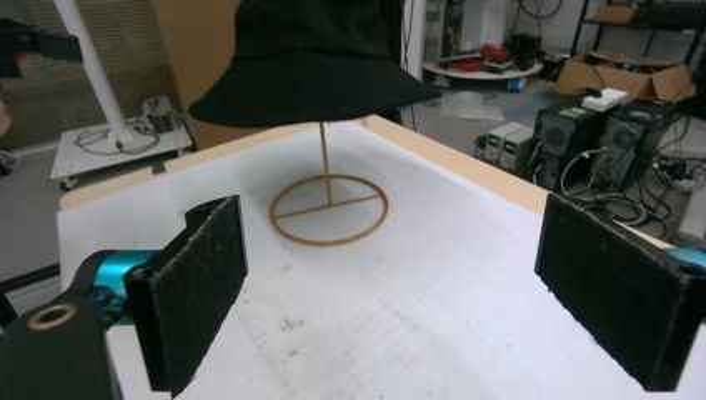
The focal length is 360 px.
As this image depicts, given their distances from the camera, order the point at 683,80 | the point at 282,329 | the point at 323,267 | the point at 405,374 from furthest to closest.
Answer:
the point at 683,80 > the point at 323,267 > the point at 282,329 > the point at 405,374

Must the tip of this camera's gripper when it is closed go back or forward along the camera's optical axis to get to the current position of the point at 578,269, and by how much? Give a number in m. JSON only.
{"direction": "back", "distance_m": 0.029}

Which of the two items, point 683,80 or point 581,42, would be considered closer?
point 683,80

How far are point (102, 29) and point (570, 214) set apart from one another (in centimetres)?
264.7

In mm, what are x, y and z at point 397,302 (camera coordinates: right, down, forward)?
(43, 101, 355)

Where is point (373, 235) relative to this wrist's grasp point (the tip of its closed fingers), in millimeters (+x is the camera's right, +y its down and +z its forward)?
(16, 38, 328)

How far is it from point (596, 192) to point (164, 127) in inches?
90.11

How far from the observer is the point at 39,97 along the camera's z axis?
6.984 feet

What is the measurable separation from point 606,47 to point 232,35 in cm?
285.4

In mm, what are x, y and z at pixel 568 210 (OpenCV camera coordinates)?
(52, 3, 86)

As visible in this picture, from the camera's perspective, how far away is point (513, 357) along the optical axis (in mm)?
301

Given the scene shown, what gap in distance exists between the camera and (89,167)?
5.991 ft

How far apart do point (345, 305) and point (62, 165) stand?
213.4cm

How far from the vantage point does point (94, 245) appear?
44.9 centimetres

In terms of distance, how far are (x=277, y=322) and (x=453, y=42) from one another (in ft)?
10.373

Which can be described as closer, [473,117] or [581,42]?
[473,117]

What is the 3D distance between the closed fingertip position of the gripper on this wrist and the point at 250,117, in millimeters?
220

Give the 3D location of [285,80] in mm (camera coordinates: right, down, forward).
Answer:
(-55, -97, 296)

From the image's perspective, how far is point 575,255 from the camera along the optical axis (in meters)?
0.084

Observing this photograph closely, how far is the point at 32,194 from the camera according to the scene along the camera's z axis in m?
1.791

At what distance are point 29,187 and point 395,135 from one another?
6.848 ft

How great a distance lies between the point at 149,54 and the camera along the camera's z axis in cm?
221.7

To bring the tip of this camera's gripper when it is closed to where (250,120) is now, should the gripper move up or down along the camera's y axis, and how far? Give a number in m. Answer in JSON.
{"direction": "up", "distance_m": 0.071}

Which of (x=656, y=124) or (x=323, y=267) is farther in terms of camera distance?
(x=656, y=124)

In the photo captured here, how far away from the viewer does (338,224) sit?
462 mm

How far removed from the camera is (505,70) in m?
2.719

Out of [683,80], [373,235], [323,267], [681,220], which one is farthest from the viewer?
[683,80]
